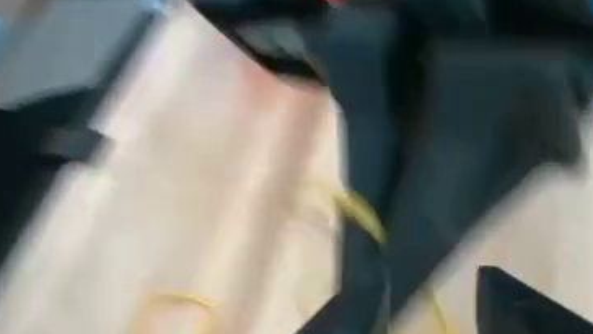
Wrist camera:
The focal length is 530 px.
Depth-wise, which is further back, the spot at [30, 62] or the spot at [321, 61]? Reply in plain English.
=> The spot at [30, 62] lies farther out.
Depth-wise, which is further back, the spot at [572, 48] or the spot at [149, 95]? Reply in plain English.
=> The spot at [149, 95] lies farther out.
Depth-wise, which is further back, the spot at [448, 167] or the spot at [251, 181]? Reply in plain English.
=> The spot at [251, 181] lies farther out.
